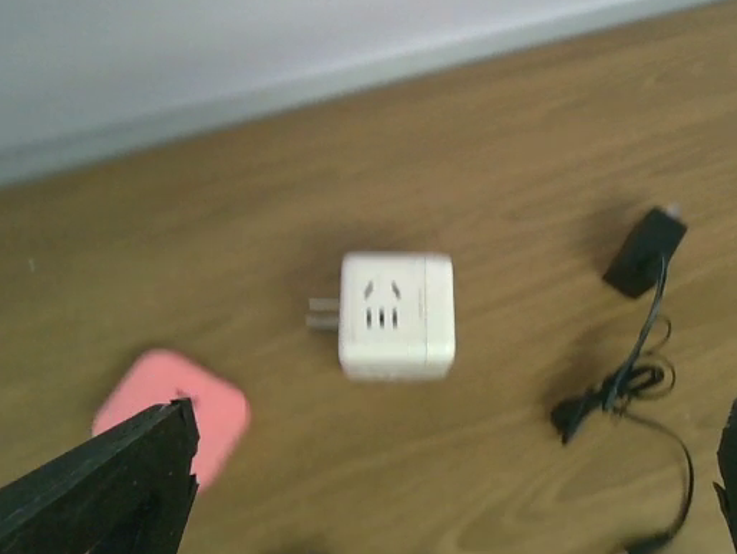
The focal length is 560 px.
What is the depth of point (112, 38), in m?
0.306
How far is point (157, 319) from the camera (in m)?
0.321
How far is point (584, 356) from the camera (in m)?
0.341
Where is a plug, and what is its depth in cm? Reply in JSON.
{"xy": [397, 327], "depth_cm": 27.7}
